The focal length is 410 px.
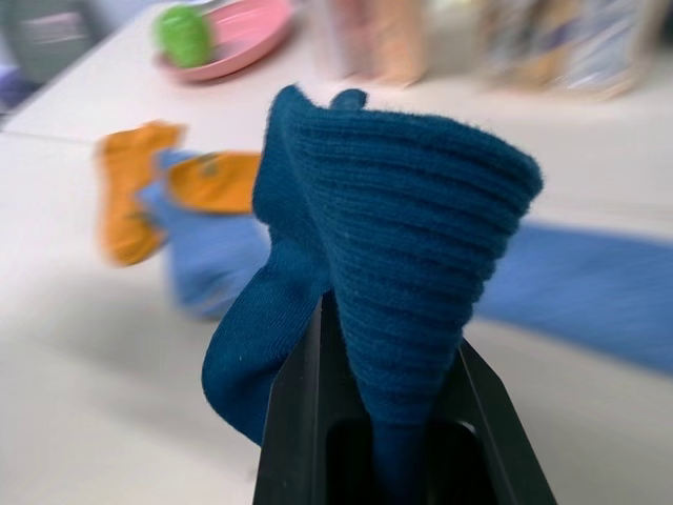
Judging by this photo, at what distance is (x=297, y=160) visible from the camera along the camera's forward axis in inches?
2.41

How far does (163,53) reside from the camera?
528mm

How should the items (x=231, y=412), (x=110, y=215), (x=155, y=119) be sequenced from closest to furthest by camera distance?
1. (x=231, y=412)
2. (x=110, y=215)
3. (x=155, y=119)

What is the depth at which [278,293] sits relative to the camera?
4.12 inches

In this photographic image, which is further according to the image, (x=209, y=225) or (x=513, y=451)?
(x=209, y=225)

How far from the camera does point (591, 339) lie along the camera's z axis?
0.210m

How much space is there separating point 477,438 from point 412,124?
0.142 ft

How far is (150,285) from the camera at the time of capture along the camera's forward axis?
0.325 metres

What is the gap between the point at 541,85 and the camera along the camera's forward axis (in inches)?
13.44

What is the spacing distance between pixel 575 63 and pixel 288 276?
33.1 cm

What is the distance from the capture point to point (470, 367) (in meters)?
0.068

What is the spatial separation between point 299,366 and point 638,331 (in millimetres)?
210

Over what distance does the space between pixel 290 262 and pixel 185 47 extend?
19.63 inches

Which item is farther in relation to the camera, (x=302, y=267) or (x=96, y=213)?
(x=96, y=213)

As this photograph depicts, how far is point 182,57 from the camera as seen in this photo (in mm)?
507

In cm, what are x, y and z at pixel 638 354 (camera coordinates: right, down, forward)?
(14.8, 5.0, 20.0)

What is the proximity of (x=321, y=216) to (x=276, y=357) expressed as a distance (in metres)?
0.050

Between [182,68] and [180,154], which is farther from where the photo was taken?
[182,68]

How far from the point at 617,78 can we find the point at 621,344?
0.224m

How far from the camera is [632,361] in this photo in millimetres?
199

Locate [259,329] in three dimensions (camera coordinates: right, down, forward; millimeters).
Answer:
(-19, 19, 101)

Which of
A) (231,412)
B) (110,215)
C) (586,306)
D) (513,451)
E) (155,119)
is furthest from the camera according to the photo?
(155,119)

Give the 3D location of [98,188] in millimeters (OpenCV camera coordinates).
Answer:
(-259, -69, 439)
